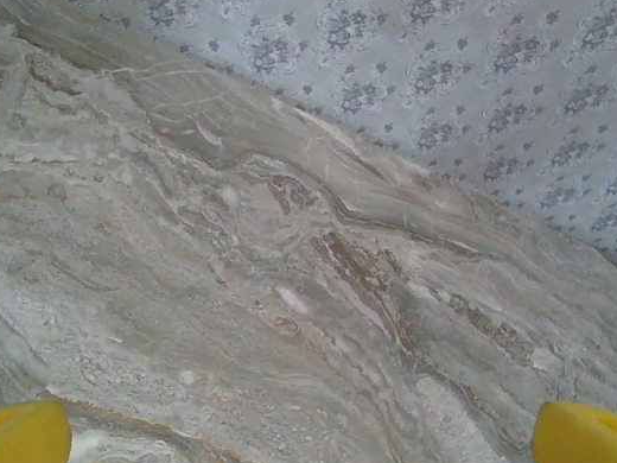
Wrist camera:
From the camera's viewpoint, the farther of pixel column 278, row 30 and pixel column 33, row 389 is pixel column 278, row 30.
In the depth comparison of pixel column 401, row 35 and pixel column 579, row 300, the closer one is pixel column 401, row 35.
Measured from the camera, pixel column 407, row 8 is 18.9 inches away.
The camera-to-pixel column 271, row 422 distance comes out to 12.8 inches.
